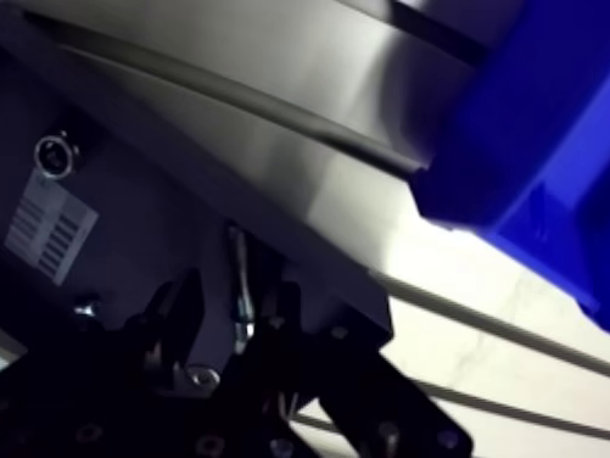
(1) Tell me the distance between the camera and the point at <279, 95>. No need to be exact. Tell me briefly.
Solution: About 16 centimeters from the camera.
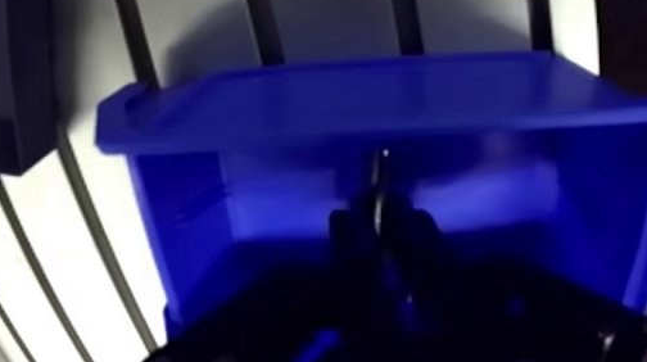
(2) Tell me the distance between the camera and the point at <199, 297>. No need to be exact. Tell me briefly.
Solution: About 19 centimeters from the camera.
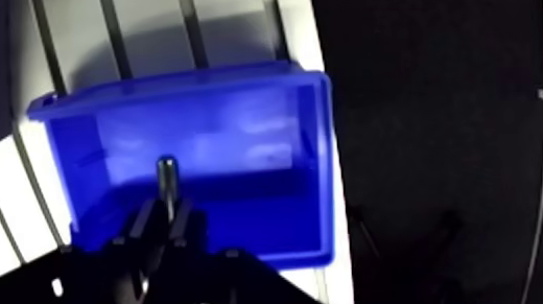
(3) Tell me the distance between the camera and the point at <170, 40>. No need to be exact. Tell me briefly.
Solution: About 24 centimeters from the camera.
